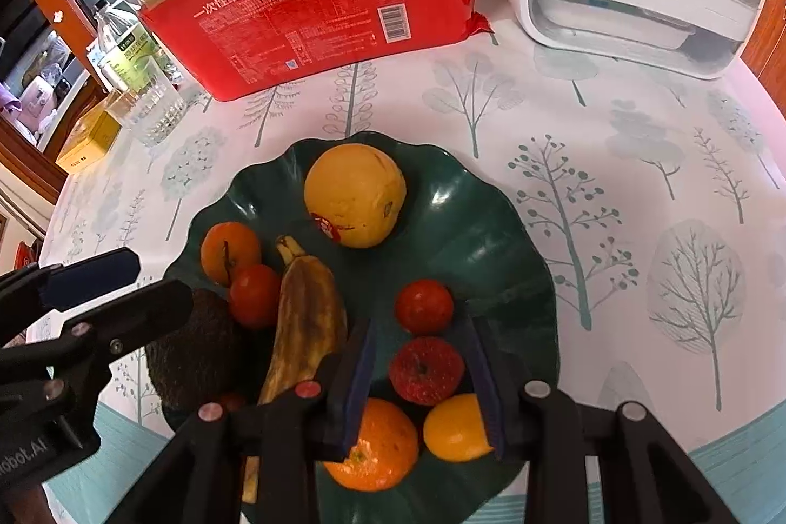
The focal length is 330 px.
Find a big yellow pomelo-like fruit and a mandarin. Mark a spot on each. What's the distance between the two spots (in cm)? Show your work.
Big yellow pomelo-like fruit: at (356, 195), depth ≈ 15.4 cm
Mandarin: at (231, 252), depth ≈ 16.4 cm
Offset across the image ≈ 8.1 cm
Depth offset = 16.4 - 15.4 = 1.0 cm
Total distance = √(offset across the image² + depth offset²) = √(8.1² + 1.0²) = 8.2 cm
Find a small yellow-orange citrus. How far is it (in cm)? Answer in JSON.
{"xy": [456, 428], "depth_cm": 11.9}
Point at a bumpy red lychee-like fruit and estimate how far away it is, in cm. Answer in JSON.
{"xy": [426, 370], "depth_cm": 13.5}
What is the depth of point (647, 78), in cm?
22.6
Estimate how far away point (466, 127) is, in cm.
22.3
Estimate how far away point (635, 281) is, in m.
0.163
